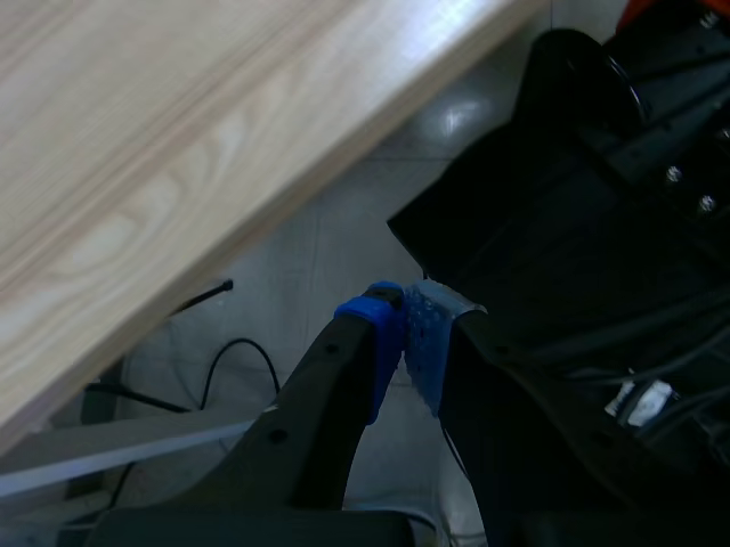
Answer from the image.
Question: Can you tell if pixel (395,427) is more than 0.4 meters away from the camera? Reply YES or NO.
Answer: YES.

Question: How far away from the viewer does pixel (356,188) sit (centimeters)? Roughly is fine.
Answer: 93 centimeters or so.

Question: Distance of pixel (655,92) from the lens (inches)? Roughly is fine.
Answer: It's about 13 inches away.

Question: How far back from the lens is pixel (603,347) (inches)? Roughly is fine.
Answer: Roughly 12 inches from the viewpoint.

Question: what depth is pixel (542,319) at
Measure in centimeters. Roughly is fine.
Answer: Roughly 33 centimeters from the viewpoint.

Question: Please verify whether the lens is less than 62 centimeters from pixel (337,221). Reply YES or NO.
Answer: NO.

